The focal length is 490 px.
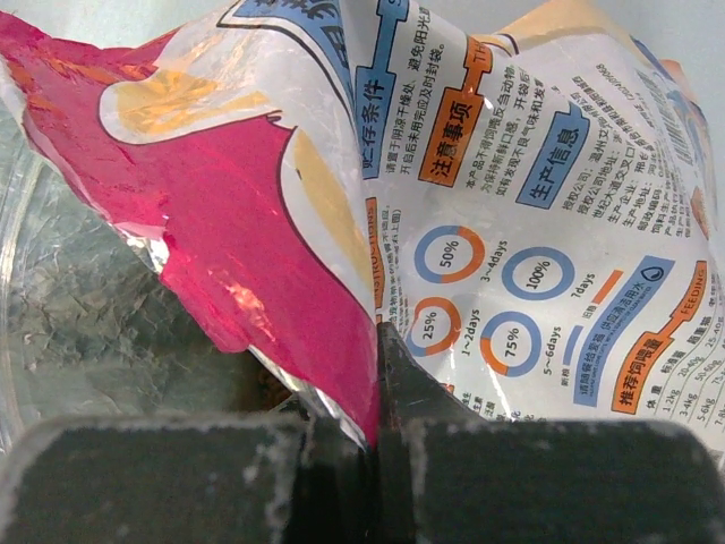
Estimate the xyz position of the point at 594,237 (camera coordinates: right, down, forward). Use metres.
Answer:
(0.086, -0.013, 0.178)

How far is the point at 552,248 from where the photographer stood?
0.600ft

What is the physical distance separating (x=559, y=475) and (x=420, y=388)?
0.062 meters

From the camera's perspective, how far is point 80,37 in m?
0.319

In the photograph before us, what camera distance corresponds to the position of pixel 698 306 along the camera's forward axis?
0.180 metres

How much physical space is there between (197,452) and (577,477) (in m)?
0.025

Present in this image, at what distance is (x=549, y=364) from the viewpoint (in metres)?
0.195

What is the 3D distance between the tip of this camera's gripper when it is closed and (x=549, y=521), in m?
0.120

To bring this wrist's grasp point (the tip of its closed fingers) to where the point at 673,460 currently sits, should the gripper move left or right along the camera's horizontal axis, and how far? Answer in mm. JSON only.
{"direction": "right", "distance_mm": 17}

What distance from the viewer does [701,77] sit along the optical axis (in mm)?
340

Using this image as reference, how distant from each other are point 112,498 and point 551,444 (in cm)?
2.9

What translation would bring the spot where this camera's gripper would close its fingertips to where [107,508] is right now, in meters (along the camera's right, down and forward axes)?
(-0.020, -0.003, -0.118)

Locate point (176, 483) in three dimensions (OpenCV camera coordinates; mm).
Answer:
(-12, 14, 32)

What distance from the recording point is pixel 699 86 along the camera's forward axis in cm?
34.0

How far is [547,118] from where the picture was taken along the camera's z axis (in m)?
0.157

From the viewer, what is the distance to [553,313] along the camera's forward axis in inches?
7.53

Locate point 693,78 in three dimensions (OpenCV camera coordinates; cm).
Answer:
(23.8, -13.9, 34.0)

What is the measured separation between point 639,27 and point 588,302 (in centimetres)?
26.2

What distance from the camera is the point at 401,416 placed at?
79 mm
